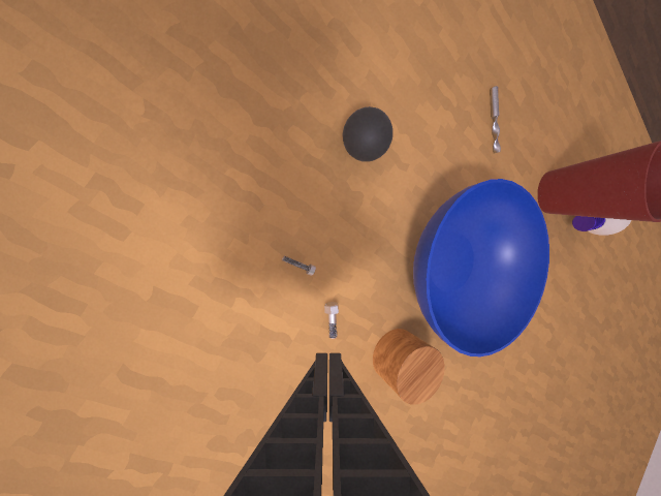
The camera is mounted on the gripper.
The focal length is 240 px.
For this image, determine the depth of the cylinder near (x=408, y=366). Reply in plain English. 22.4 cm, roughly.
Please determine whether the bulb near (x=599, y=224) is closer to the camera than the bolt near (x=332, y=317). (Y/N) N
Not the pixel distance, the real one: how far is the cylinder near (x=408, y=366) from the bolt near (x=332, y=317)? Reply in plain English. Roughly 8.3 cm.
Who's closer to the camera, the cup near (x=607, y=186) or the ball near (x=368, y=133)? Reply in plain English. The closer one is the ball.
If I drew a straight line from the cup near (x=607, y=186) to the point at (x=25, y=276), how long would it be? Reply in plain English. approx 51.8 cm
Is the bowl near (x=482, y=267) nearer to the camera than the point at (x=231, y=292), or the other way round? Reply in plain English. The point at (x=231, y=292) is closer.
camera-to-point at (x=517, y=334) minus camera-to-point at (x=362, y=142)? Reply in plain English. By about 6.8 cm.
